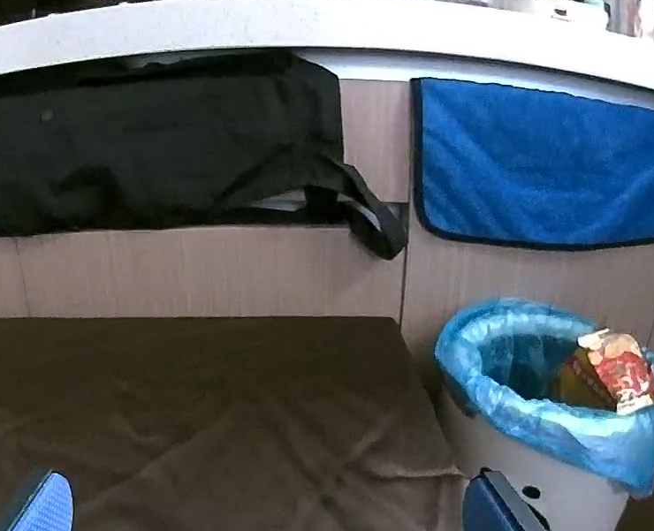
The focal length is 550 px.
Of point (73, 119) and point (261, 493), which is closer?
point (261, 493)

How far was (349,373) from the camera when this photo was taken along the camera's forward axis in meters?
0.484

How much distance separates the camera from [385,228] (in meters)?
0.539

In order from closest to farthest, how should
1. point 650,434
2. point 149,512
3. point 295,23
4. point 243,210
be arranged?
point 149,512 → point 650,434 → point 295,23 → point 243,210

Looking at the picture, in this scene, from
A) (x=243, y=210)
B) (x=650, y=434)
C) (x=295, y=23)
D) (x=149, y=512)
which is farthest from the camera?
(x=243, y=210)

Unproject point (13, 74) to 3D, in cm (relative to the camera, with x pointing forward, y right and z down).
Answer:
(48.8, -32.6, -21.5)

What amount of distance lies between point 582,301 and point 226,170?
0.445 m

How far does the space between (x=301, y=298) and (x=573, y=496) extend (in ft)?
1.138

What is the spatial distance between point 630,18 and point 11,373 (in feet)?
3.274

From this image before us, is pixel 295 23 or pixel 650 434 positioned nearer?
pixel 650 434

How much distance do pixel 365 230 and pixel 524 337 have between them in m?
0.218

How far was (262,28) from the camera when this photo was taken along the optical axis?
479mm

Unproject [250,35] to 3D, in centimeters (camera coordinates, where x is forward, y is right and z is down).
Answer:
(48.0, -6.7, -21.9)

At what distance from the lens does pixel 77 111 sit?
0.500 metres

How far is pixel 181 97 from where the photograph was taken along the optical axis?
0.512 meters

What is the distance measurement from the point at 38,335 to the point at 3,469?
0.759 ft

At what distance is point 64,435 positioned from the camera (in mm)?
367

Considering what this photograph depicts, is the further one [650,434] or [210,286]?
[210,286]

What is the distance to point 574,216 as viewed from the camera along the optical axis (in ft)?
1.865

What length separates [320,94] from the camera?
0.519m

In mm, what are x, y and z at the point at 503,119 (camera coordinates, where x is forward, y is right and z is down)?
(531, 184, -153)

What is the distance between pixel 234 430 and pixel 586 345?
0.324 m

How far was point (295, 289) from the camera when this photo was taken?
1.935 ft
